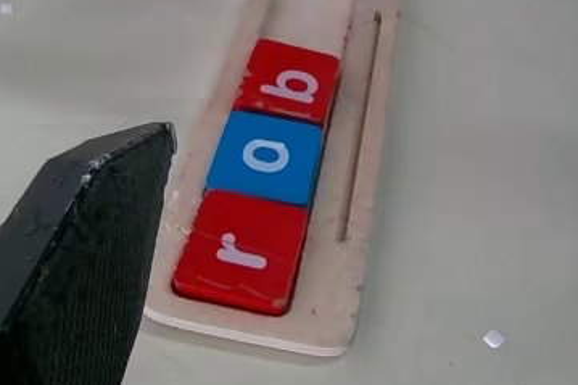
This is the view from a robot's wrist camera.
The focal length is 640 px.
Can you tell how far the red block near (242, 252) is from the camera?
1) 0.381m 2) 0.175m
2
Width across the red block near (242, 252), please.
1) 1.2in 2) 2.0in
1
